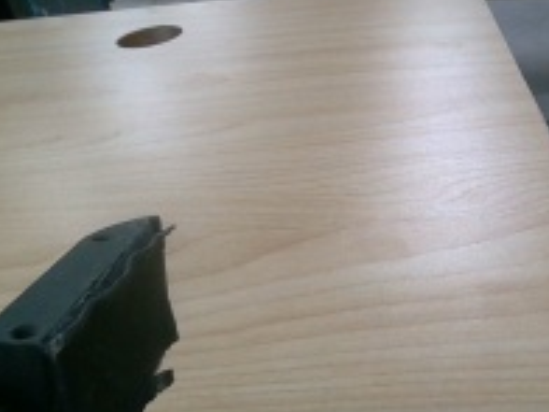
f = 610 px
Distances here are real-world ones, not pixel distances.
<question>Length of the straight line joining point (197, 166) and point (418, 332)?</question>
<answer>15 centimetres</answer>
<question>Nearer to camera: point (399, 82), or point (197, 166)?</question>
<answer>point (197, 166)</answer>
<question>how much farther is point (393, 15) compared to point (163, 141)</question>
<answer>12 centimetres</answer>
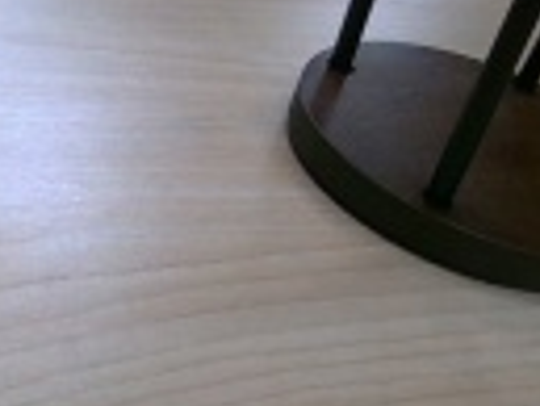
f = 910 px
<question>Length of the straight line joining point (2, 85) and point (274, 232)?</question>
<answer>8 centimetres</answer>
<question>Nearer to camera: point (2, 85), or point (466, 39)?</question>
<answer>point (2, 85)</answer>
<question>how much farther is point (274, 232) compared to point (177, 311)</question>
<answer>3 centimetres</answer>
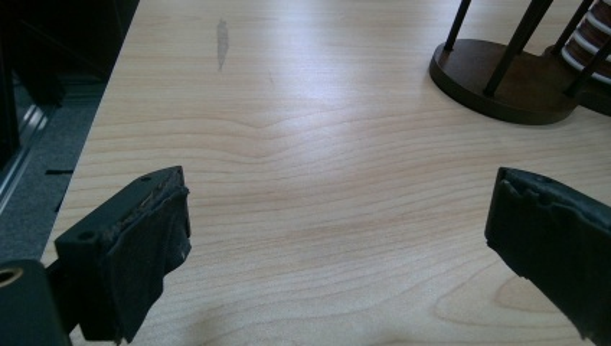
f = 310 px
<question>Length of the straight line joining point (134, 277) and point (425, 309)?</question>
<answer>10 centimetres</answer>
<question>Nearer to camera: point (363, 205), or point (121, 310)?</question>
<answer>point (121, 310)</answer>
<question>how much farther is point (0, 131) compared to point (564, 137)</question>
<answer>78 centimetres</answer>
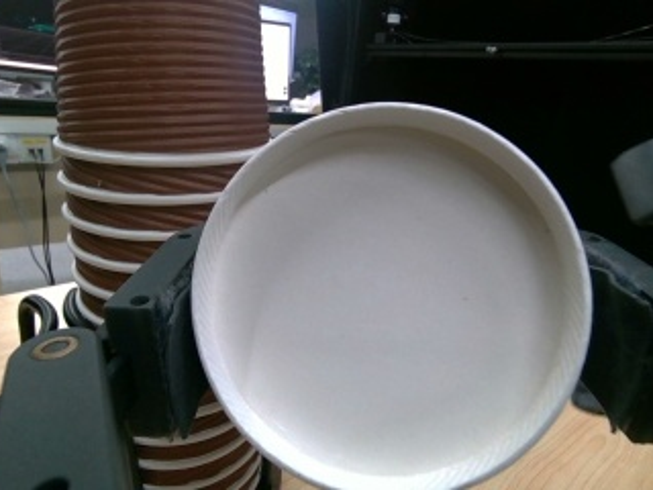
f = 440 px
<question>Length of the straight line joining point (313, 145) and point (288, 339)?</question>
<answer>4 centimetres</answer>
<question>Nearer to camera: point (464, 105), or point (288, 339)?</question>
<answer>point (288, 339)</answer>
